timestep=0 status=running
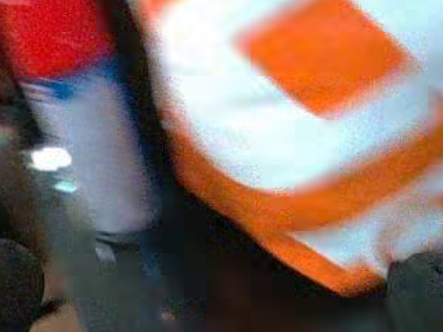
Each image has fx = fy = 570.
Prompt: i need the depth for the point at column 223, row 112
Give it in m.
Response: 0.310 m

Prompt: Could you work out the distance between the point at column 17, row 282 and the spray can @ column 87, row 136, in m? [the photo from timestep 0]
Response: 0.317 m

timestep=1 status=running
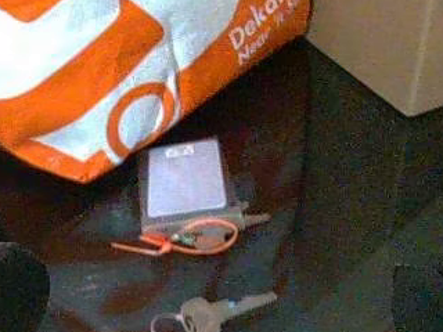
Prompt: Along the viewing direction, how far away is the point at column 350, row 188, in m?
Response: 0.389 m

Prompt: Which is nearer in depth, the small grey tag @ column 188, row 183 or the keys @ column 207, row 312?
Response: The keys

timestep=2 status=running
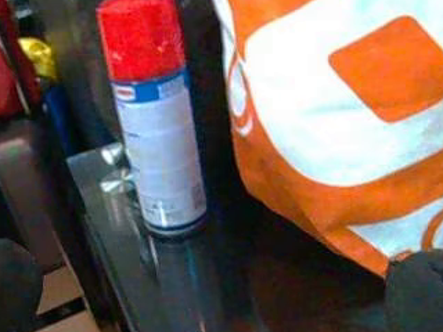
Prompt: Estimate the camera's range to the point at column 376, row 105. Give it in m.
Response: 0.357 m

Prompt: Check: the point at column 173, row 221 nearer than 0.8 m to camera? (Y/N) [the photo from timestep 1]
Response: Y

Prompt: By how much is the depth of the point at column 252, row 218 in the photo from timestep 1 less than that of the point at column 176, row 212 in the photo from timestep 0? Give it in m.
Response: 0.096 m

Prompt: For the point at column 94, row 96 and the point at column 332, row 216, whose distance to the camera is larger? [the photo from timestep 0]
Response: The point at column 94, row 96

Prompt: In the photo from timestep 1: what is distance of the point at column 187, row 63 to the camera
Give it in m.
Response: 0.409 m

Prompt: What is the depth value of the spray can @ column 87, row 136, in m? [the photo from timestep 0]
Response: 0.397 m

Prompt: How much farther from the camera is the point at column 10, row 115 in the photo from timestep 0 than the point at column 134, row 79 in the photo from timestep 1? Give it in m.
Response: 0.567 m

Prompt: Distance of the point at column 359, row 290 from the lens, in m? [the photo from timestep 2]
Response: 0.419 m

